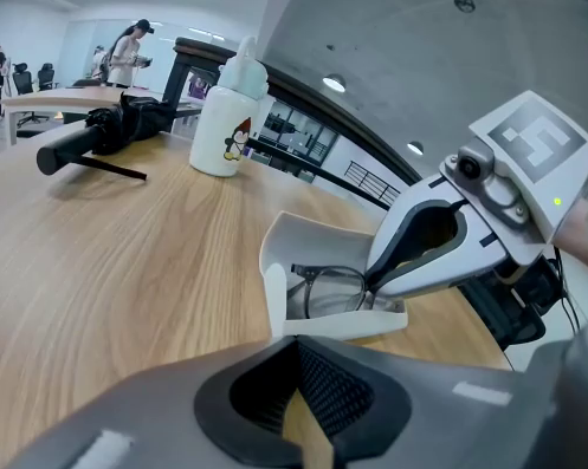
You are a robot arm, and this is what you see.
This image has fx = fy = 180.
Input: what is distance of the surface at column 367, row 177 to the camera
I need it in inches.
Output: The camera is 223.7in from the surface at column 367, row 177.
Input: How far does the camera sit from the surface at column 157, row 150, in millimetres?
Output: Looks like 260mm.
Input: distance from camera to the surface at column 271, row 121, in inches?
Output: 203.8in from the camera.
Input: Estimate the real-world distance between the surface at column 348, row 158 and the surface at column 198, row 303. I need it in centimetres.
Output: Roughly 628.1cm in a straight line.
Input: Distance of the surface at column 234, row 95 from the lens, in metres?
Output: It's roughly 0.209m from the lens.
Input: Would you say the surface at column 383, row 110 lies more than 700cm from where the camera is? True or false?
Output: False
